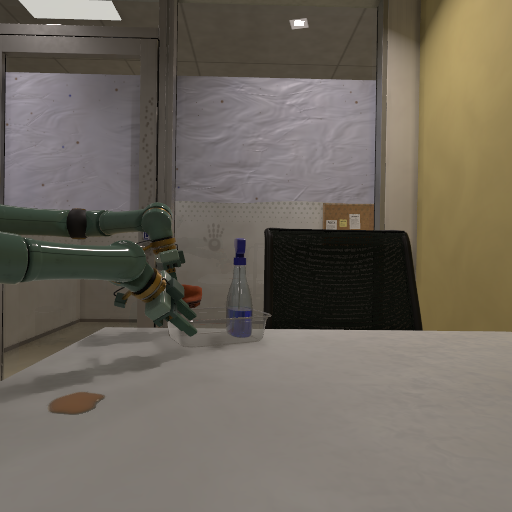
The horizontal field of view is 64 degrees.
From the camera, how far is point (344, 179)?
2.258 meters

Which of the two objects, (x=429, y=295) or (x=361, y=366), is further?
(x=429, y=295)

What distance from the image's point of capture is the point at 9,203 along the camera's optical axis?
7.077ft

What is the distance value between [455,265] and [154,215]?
1.341 m

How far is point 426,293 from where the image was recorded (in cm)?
204.3

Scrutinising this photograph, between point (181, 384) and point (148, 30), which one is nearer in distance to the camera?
point (181, 384)

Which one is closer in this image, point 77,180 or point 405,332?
point 405,332

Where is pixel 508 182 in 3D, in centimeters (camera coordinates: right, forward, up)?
(87.8, 141.2, 25.6)

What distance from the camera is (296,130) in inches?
88.60

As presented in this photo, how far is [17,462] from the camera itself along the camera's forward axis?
412mm

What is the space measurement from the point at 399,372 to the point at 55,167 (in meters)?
2.059

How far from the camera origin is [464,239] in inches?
66.65

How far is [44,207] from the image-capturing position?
2.161m

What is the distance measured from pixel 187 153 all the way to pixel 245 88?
0.482 meters

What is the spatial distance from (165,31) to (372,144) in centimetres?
126.4

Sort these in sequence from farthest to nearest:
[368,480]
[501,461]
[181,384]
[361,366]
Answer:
1. [361,366]
2. [181,384]
3. [501,461]
4. [368,480]

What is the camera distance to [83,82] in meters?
2.162

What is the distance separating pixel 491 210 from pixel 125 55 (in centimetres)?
190.7

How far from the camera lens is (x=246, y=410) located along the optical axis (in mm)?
557

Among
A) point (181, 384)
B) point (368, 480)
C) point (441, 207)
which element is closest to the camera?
point (368, 480)

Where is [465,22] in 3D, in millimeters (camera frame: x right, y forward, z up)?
(882, 1710, 983)

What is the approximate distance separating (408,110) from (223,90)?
3.296ft

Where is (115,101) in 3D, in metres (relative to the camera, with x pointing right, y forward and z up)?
(-0.750, 2.167, 0.824)
